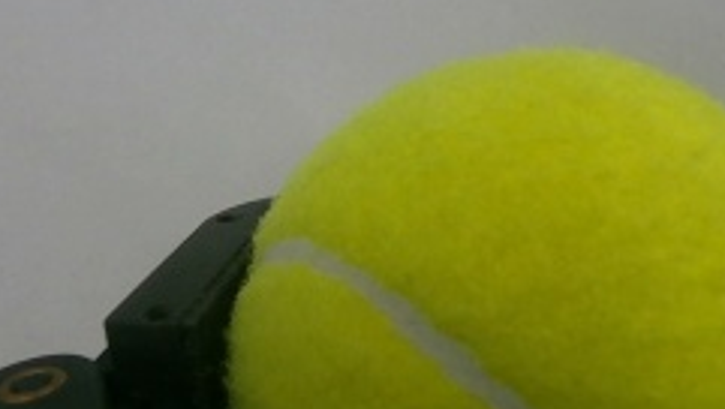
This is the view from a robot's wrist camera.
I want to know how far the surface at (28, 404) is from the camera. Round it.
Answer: about 7 cm
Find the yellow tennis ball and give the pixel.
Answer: (546, 344)
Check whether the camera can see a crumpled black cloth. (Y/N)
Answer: N
